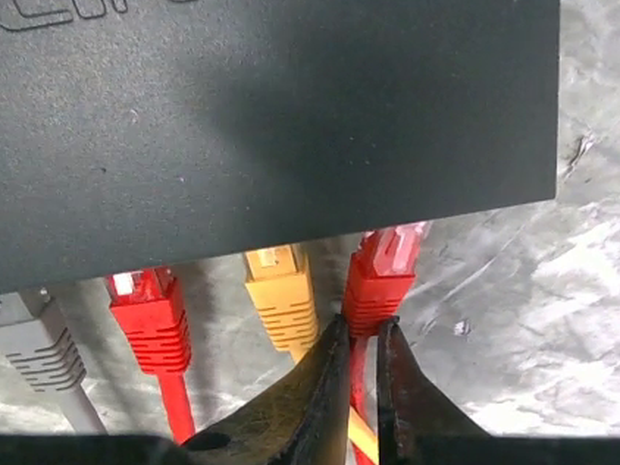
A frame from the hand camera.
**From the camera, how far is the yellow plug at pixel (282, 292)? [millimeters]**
The depth is 128 mm.

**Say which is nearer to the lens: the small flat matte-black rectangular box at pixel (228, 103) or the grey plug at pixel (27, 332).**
The small flat matte-black rectangular box is closer.

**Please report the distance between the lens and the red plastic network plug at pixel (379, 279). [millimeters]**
Around 129 mm.

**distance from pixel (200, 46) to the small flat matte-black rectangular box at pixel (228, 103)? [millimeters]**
Somewhere around 9 mm.

